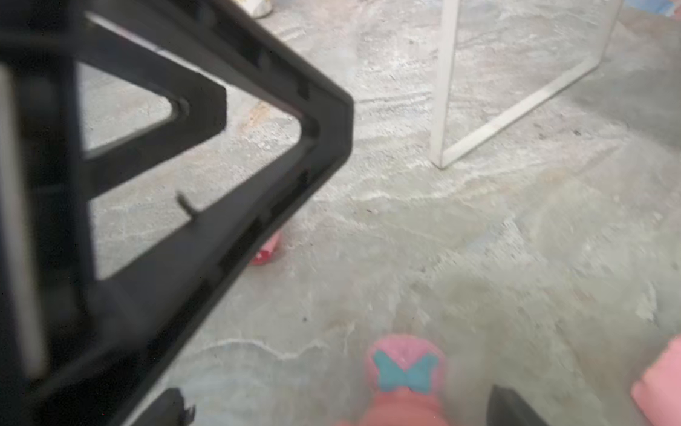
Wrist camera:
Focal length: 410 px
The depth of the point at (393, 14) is 47.9 centimetres.
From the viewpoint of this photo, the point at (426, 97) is 36.5 centimetres away.
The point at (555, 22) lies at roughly 42.4 centimetres from the camera.
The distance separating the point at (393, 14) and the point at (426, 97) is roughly 17.1 centimetres.
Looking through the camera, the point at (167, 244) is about 6.6 centimetres away.
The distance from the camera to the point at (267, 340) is 23.4 centimetres.
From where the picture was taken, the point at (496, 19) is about 44.4 centimetres away.
